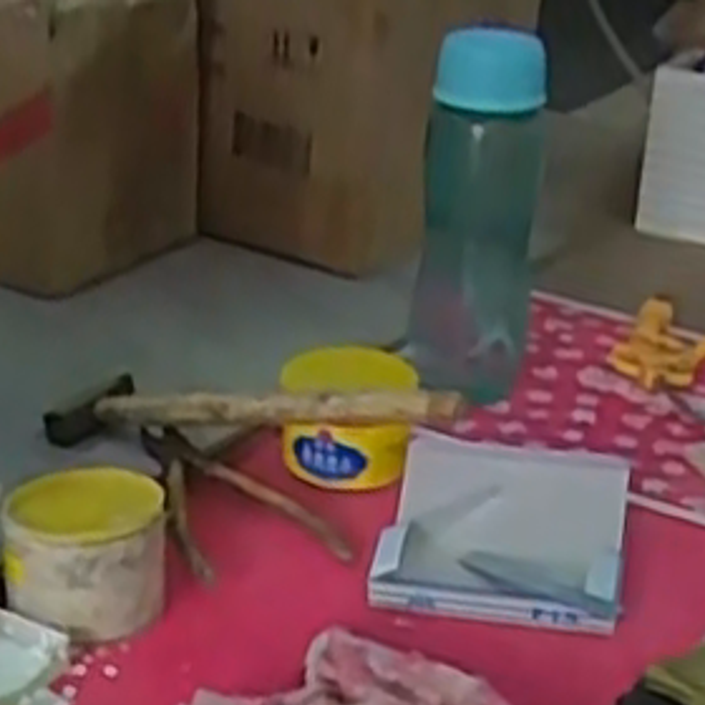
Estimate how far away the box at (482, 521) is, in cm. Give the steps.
Endpoints: (378, 536), (623, 565)
True size: about 13.1 cm
Apparent size = sqrt((623 - 378)^2 + (565 - 536)^2) = 247 px
Focal length: about 1530 px
Depth = focal length * true size / apparent size = 1530 * 13.1 / 247 = 81.1 cm
